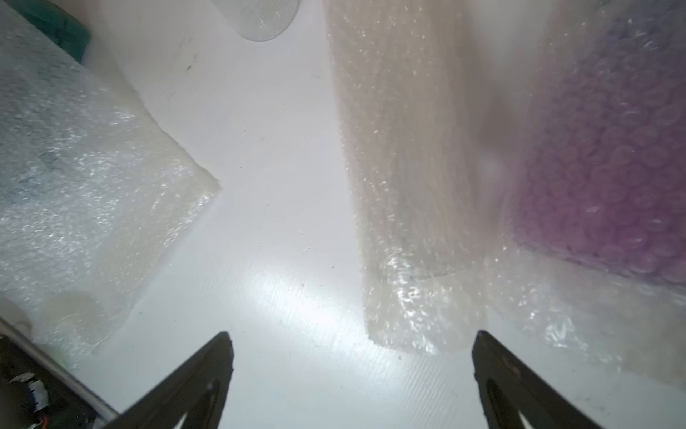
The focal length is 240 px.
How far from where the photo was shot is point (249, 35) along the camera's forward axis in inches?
10.35

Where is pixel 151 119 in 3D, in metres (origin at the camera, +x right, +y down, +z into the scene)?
(-0.236, -0.104, 0.291)

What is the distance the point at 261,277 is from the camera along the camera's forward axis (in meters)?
0.266

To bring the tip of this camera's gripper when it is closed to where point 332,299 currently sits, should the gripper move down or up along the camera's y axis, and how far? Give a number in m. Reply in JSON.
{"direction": "down", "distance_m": 0.035}

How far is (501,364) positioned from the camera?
7.9cm

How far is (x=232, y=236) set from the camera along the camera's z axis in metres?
0.272

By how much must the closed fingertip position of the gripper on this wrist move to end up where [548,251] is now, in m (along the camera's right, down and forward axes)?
(0.121, -0.028, 0.049)

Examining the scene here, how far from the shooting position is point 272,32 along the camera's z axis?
0.840 ft

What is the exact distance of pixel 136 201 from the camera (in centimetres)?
29.6

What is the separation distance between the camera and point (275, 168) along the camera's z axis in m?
0.261

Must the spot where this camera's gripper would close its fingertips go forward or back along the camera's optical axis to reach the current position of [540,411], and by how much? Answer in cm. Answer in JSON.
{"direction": "back", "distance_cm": 3.2}

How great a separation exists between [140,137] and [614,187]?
43.4cm

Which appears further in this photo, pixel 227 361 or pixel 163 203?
pixel 163 203

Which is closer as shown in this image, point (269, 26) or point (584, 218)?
point (584, 218)

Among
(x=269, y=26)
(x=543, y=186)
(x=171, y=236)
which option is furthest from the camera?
(x=171, y=236)

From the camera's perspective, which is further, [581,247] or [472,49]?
[472,49]

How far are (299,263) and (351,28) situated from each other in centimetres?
20.7

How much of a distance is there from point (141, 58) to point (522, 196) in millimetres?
428

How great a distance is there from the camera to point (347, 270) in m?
0.247

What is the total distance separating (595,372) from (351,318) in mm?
214

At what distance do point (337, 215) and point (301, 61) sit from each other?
0.512 ft

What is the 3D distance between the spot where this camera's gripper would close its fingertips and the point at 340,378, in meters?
0.193

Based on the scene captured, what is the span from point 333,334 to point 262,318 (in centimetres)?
8.2

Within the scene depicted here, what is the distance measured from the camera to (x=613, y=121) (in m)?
0.129

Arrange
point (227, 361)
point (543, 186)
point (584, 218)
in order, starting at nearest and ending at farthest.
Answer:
point (227, 361) → point (584, 218) → point (543, 186)

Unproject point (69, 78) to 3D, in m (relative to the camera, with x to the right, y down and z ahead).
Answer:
(-0.357, -0.159, 0.310)

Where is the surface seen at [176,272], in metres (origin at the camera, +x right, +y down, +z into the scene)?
(-0.203, 0.068, 0.287)
